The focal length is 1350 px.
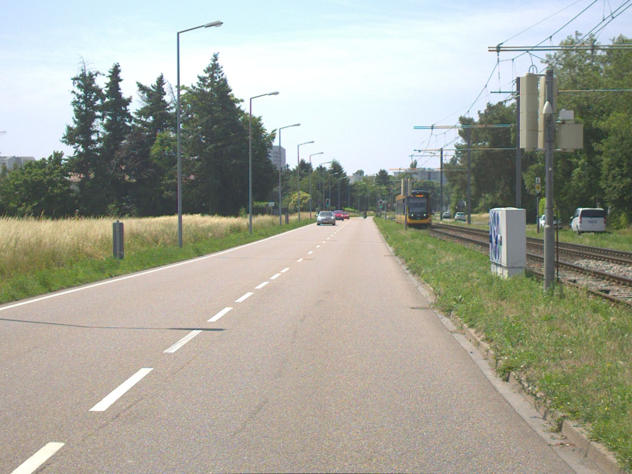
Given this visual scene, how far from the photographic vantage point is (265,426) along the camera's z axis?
994 centimetres

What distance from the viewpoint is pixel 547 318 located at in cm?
1643

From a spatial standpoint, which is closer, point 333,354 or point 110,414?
point 110,414

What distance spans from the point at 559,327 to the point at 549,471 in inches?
266

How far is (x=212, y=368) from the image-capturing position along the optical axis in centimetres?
1352

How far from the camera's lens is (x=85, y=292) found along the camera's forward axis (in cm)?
2611

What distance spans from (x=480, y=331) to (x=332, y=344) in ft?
7.28

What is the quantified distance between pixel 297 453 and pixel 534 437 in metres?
1.78

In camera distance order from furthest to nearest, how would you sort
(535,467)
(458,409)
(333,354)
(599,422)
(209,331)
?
(209,331), (333,354), (458,409), (599,422), (535,467)

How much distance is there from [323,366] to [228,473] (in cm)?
572

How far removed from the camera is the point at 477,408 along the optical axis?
11.0m

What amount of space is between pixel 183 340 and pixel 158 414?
20.1 feet

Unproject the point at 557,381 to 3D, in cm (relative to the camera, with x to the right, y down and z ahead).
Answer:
(198, 118, 1112)

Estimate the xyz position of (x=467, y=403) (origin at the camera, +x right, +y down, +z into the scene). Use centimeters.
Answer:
(126, 138, 1131)

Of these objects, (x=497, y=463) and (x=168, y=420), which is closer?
(x=497, y=463)

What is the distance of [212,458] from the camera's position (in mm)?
8553

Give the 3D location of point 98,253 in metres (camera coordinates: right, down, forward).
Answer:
(-6.18, 0.47, 38.56)

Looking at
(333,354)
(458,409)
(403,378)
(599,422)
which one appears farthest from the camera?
(333,354)

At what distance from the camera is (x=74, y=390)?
11.8 metres

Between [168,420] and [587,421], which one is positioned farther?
[168,420]

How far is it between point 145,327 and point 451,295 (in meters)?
7.52

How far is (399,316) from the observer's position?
67.5ft

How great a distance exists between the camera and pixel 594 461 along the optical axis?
28.5 feet
